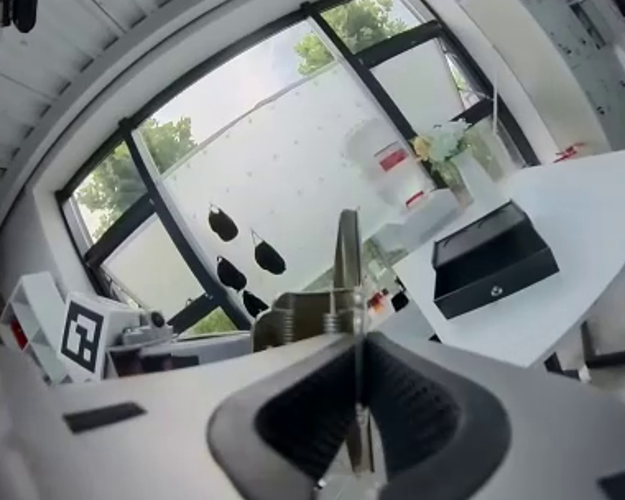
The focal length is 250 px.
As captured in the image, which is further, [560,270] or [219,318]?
[219,318]

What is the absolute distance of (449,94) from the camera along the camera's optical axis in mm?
1652

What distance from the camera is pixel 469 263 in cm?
48.5

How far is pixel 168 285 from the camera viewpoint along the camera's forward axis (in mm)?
1874

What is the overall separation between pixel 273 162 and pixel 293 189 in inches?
9.76

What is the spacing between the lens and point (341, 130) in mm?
1637

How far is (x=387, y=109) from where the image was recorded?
1.514m

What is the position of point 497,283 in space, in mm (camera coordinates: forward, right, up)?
(370, 326, -73)

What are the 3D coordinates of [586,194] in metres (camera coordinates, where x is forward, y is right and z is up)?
(0.359, 0.643, 0.105)

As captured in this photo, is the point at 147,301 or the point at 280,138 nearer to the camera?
the point at 280,138

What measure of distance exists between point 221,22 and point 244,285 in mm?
1888

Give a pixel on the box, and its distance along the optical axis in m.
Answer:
(494, 259), 0.436 m

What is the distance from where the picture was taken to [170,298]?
6.200 feet

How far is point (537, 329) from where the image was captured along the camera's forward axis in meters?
0.271

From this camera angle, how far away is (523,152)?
152.6 cm

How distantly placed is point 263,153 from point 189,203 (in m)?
0.655

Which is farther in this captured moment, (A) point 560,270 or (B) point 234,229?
(B) point 234,229

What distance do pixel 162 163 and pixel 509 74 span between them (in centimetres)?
277.5
